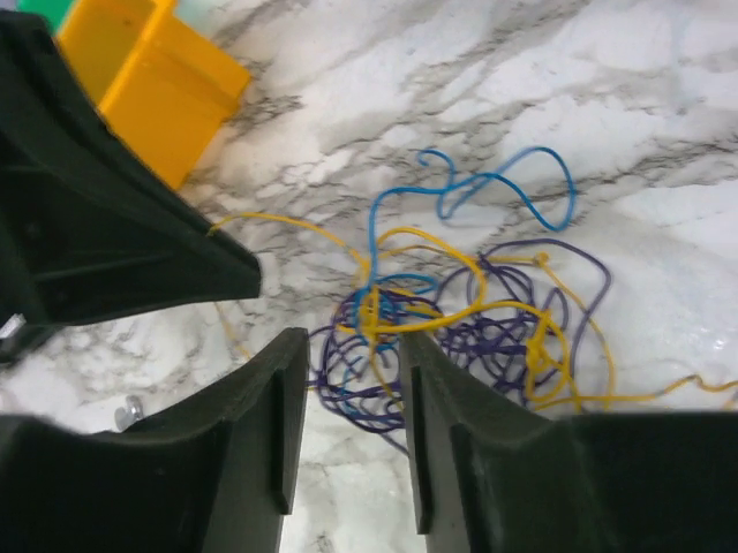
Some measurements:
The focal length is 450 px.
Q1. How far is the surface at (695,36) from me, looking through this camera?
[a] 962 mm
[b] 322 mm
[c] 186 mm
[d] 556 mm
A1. [c]

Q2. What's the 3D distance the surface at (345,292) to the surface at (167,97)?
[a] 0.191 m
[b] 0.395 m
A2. [a]

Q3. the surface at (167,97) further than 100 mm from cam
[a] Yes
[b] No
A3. [a]

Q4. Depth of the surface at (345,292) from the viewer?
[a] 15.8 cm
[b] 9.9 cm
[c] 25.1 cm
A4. [c]

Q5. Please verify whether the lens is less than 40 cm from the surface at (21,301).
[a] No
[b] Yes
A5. [b]

